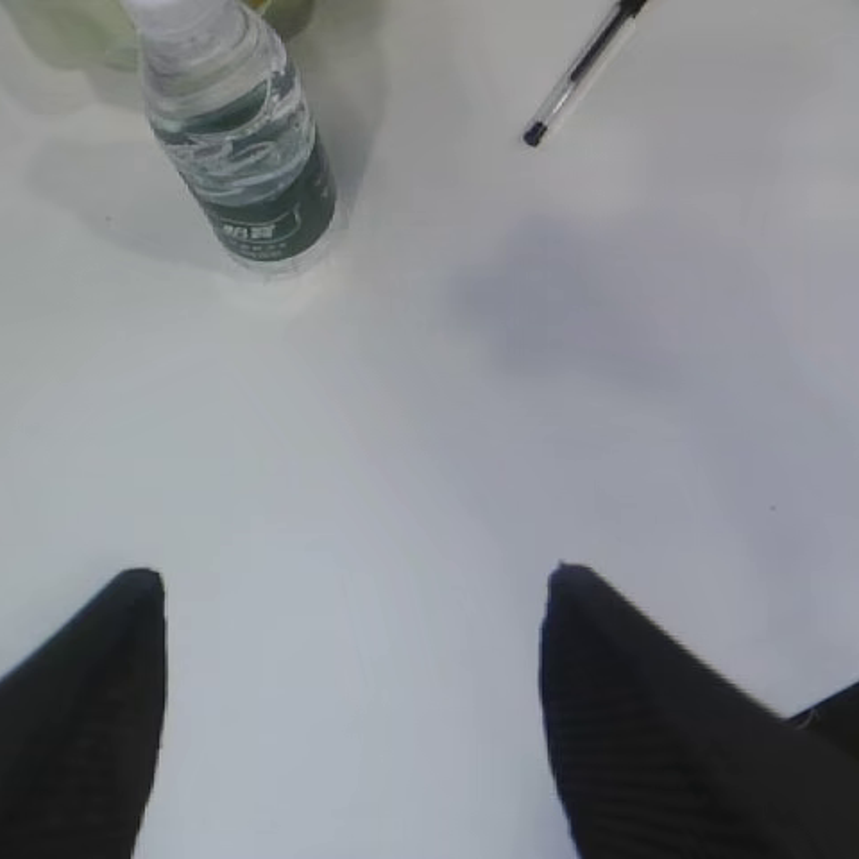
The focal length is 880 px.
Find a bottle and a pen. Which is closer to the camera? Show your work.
Bottle: pixel (229, 115), depth: about 30.1 cm
Pen: pixel (571, 79), depth: about 42.9 cm
Depths: 30.1 < 42.9
Closer to the camera: bottle
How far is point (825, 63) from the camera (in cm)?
41.4
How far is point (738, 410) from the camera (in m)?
0.378
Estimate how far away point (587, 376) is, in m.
0.391
